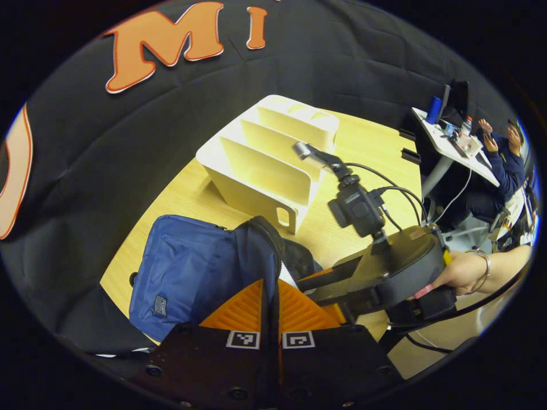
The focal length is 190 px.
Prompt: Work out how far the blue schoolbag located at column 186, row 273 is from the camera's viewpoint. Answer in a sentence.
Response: The camera depth at the blue schoolbag located at column 186, row 273 is 31.0 centimeters.

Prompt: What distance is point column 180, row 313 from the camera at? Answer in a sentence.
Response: The camera sees point column 180, row 313 at a depth of 25.8 centimeters.

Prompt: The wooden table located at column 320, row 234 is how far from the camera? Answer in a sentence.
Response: From the viewpoint of this photo, the wooden table located at column 320, row 234 is 43.7 centimeters away.

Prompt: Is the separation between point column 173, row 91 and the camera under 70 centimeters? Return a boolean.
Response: true

